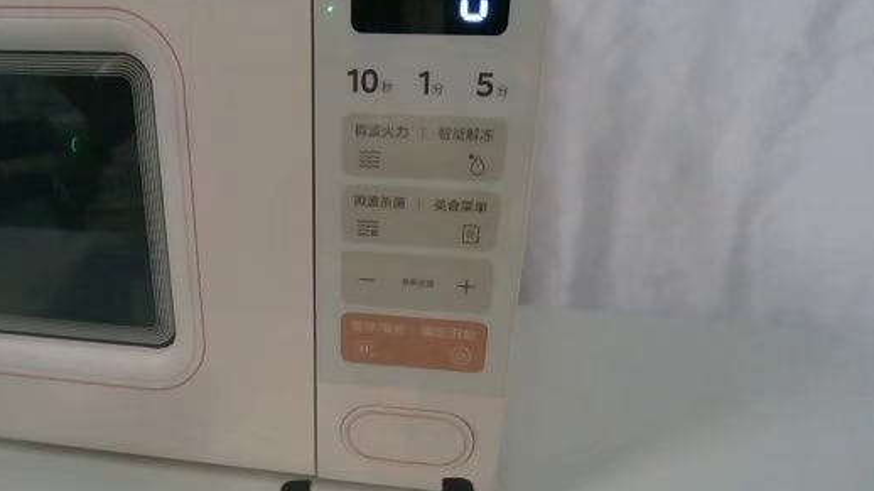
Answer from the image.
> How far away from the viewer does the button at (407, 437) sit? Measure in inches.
11.4 in
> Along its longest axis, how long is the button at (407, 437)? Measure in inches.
2.3 in
